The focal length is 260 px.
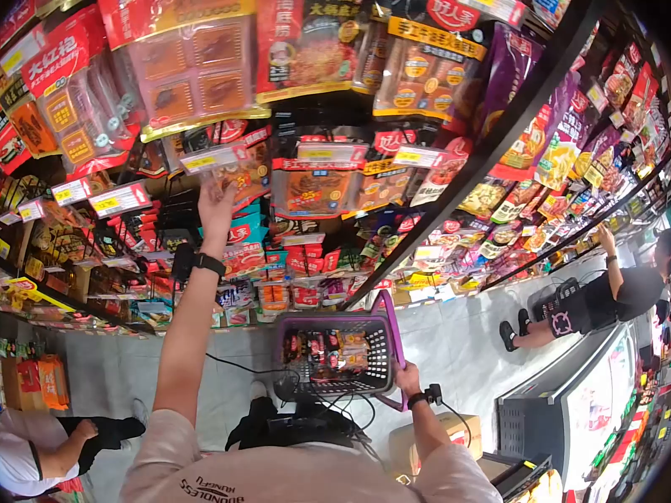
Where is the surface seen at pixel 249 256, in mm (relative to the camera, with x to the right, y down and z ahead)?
(-253, 15, 734)

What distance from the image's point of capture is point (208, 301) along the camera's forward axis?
0.399 meters

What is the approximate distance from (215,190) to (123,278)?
0.689m

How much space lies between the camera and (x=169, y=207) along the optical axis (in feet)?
1.962

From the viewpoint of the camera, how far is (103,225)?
0.518m

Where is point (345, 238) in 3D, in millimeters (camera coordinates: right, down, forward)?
(36, -50, 992)

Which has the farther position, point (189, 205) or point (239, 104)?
point (189, 205)

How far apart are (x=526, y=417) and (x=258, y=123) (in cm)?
213.1

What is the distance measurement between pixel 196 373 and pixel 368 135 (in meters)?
0.488

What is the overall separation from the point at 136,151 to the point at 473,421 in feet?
6.021

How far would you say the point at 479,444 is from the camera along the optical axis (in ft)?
3.333

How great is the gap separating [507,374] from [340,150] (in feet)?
7.296

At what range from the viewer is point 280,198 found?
0.523 m

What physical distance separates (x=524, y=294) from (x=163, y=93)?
2872 mm

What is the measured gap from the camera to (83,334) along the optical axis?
102.8cm

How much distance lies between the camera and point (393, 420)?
1.418 metres

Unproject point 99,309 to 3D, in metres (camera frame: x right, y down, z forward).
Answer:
(-1.161, 0.283, 0.851)

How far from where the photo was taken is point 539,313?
5.955ft

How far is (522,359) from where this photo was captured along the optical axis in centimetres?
165.1
